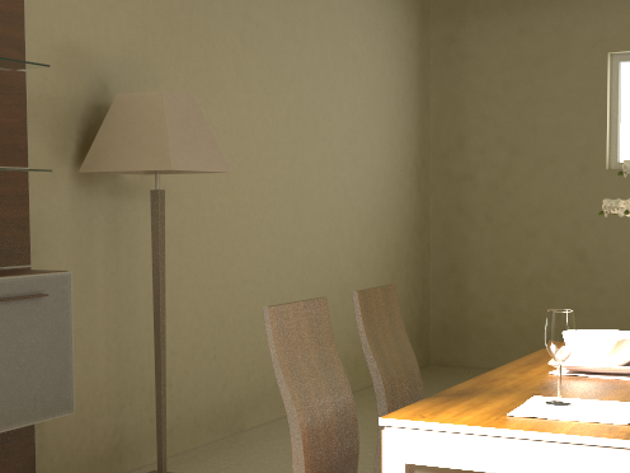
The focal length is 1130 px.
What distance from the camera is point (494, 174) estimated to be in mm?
8746

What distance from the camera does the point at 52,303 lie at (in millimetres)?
4305

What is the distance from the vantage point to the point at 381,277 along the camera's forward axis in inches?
320

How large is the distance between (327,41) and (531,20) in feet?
6.72

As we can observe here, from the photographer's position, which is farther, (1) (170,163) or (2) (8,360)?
(1) (170,163)

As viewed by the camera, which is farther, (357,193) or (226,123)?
(357,193)

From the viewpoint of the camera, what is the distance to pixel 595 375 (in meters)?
3.24

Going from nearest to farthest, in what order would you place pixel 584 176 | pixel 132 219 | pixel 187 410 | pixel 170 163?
pixel 170 163
pixel 132 219
pixel 187 410
pixel 584 176

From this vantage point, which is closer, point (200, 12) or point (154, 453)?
point (154, 453)

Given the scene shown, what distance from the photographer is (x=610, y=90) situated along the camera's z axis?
27.7 feet

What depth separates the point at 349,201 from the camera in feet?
25.0

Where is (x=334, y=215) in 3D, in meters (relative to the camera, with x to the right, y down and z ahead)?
(0.13, -0.14, 7.42)

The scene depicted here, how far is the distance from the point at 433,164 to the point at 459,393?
6104mm

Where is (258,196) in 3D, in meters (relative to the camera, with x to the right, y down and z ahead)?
(-0.33, -0.23, 6.51)

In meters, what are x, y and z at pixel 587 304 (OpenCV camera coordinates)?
(2.03, 0.51, 8.45)

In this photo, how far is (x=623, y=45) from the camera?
27.2ft

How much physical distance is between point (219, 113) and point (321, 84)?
128cm

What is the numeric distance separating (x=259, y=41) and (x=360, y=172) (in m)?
1.56

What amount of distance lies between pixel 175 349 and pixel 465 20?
4238 mm

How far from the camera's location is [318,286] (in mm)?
7212

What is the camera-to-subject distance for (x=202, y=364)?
5.98m

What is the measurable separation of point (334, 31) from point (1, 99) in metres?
3.27

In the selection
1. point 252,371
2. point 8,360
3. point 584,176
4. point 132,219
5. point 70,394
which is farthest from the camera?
point 584,176
